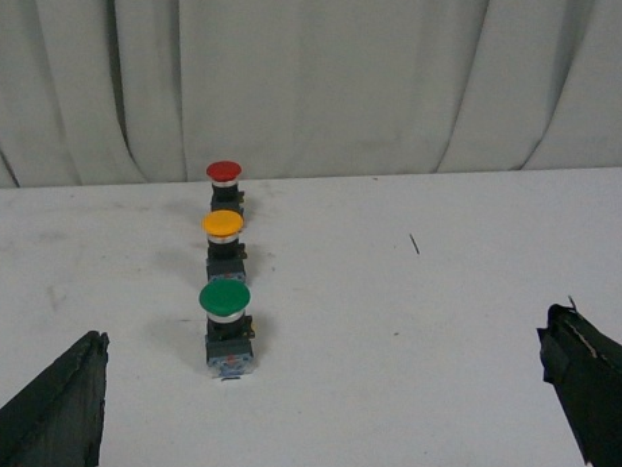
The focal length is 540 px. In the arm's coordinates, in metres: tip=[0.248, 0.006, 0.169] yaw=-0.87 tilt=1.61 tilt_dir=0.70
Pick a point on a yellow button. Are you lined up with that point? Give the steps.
Yellow button: pixel (224, 236)
Where the gripper would land, going straight down: below the image
Error right in the image: about -0.049 m
Error up in the image: about 0.344 m
Image right, in the arm's axes = (cos(yaw), sin(yaw)) = (cos(-0.87), sin(-0.87)) = (0.645, -0.764)
Image up, in the arm's axes = (-sin(yaw), cos(yaw)) = (0.764, 0.645)
Move = error right * image right + error up * image up = -0.049 * (0.645, -0.764) + 0.344 * (0.764, 0.645) = (0.231, 0.259) m
New position = tip + move = (0.248, 0.006) + (0.231, 0.259) = (0.479, 0.265) m
Distance to move = sqrt(0.231^2 + 0.259^2) = 0.347 m
Lined up (within 0.02 m)? 0.347 >= 0.02, so no
